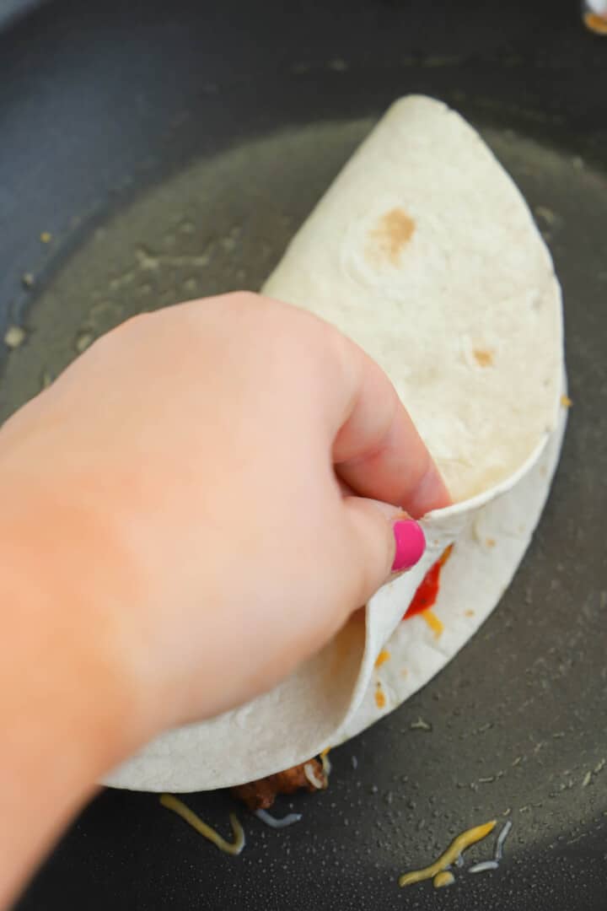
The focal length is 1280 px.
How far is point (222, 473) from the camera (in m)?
0.23
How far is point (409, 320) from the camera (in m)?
0.34
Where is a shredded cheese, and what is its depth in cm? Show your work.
Position in the image: (448, 854)
Edge pixels: (400, 886), (495, 821)
Size in pixels = √((495 − 400)² + (886 − 821)²) = 115 px
Physical size ≈ 2.9 cm
Depth = focal length × physical size / size in pixels = 1280 × 2.9 / 115 = 32.3 cm
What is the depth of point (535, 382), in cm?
33.7
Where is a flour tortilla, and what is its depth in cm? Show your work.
Position in the image: (461, 391)
Edge pixels: (314, 752), (483, 146)
Size in pixels = √((483 − 314)² + (752 − 146)²) = 629 px
Physical size ≈ 16.9 cm
Depth = focal length × physical size / size in pixels = 1280 × 16.9 / 629 = 34.4 cm
